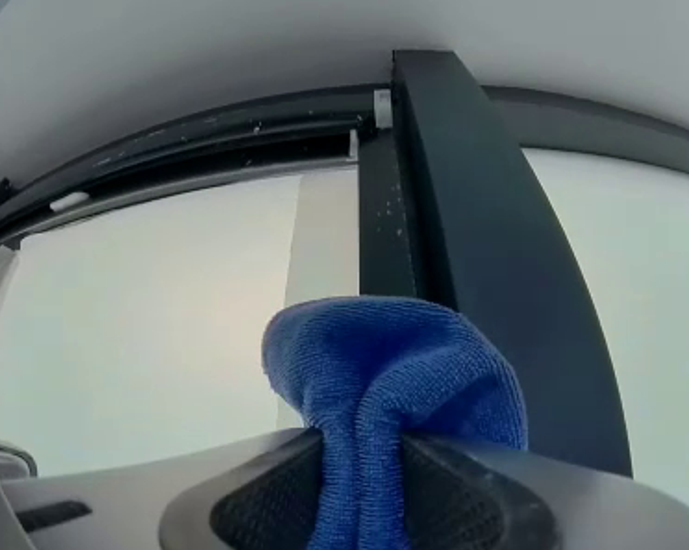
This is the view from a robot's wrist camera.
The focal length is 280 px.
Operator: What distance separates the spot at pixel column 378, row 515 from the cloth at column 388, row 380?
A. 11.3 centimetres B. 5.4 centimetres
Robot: B. 5.4 centimetres
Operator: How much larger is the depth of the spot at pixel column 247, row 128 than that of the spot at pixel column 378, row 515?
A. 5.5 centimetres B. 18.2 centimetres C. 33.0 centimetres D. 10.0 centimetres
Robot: B. 18.2 centimetres
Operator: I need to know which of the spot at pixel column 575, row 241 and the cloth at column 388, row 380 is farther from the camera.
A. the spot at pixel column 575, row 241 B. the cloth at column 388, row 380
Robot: A. the spot at pixel column 575, row 241
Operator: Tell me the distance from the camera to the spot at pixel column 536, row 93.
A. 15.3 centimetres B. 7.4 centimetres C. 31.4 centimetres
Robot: C. 31.4 centimetres
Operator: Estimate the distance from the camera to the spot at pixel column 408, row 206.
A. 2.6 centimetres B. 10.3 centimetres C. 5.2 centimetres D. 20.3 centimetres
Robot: D. 20.3 centimetres
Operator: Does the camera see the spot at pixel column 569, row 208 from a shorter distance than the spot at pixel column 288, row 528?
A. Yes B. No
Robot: B. No
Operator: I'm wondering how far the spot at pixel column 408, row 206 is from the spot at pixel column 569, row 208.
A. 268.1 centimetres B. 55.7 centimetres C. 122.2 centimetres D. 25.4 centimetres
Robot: D. 25.4 centimetres
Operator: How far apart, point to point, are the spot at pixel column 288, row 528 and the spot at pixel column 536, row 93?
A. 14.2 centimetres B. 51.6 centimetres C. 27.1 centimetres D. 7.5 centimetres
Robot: B. 51.6 centimetres
